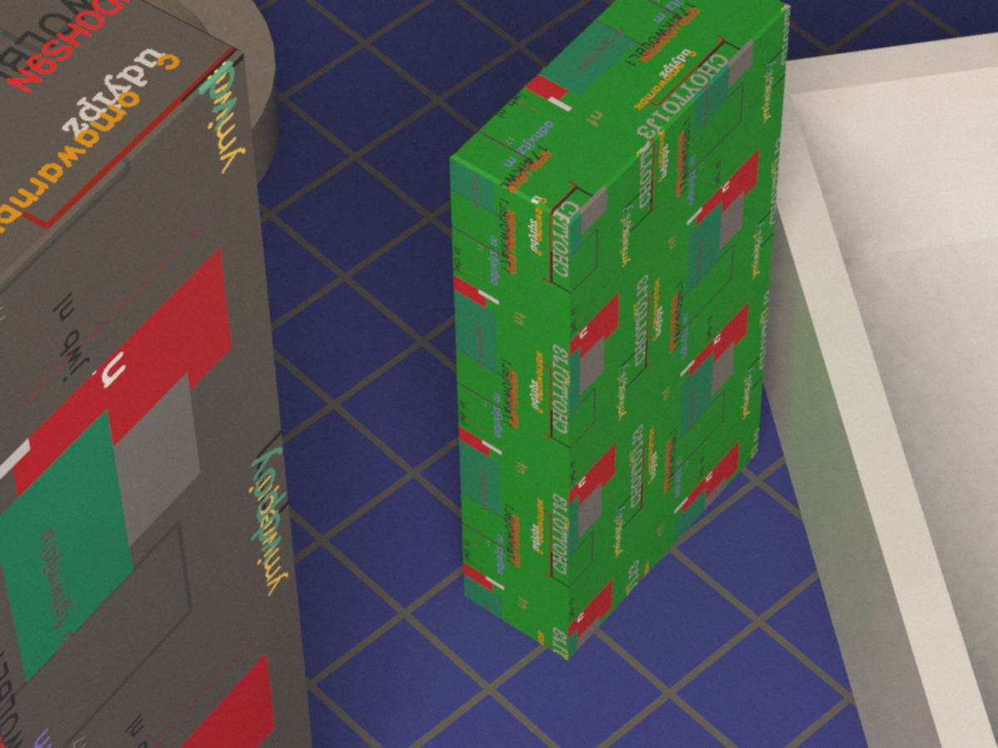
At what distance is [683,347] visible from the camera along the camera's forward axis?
0.870 m

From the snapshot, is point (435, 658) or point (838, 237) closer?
point (435, 658)

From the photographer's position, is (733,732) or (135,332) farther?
(733,732)

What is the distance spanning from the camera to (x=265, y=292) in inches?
26.74

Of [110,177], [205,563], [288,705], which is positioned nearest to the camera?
[110,177]

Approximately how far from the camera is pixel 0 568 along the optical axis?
640mm

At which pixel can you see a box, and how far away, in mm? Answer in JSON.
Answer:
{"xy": [613, 303], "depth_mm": 819}

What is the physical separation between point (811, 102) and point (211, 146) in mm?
338

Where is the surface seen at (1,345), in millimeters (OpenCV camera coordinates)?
(-87, -5, 603)

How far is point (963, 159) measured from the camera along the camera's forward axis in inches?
38.20

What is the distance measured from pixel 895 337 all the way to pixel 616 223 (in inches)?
7.84

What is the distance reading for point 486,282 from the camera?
32.08 inches

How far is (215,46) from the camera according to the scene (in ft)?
2.060

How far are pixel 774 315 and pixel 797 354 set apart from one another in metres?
0.028

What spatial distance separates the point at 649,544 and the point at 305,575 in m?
0.093

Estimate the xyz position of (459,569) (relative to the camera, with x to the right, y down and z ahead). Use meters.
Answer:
(-0.011, 0.053, 0.931)

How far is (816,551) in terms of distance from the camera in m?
0.927

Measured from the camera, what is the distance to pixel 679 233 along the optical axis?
0.832 m
